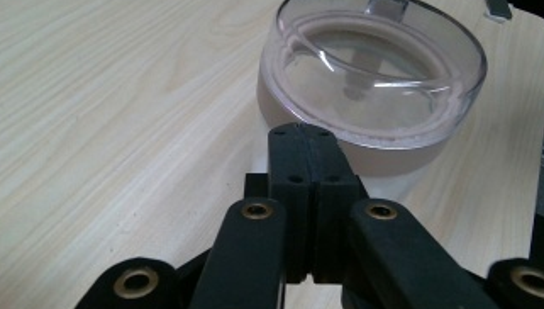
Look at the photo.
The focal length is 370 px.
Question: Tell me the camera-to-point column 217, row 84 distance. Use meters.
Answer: Roughly 0.266m.

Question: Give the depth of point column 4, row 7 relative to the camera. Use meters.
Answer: Roughly 0.301m.

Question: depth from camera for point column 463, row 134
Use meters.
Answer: Roughly 0.257m.

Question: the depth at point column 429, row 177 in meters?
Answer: Roughly 0.231m.

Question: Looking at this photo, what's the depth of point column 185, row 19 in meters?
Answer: Roughly 0.312m.

